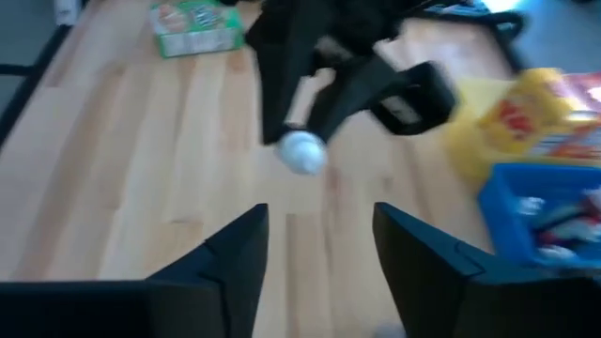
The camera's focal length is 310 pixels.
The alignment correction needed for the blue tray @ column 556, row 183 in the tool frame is 30.7 centimetres right and 9.3 centimetres down.
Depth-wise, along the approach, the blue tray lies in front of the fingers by 24.6 centimetres.
